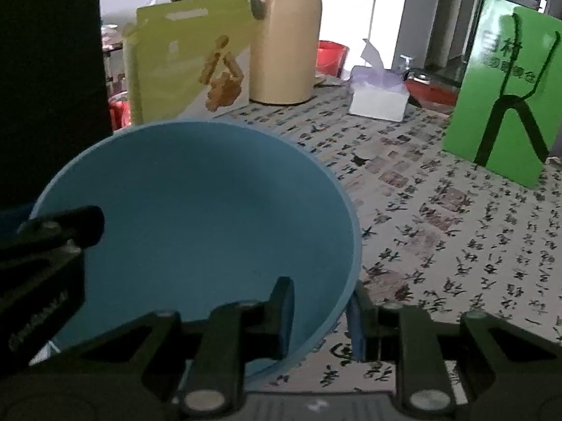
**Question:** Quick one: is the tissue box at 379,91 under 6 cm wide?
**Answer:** No.

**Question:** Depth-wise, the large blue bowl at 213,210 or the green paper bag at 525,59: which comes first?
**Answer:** large blue bowl

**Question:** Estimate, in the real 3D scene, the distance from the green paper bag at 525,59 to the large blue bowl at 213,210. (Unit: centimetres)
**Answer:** 51.9

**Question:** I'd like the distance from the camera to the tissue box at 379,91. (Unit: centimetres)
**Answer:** 67.0

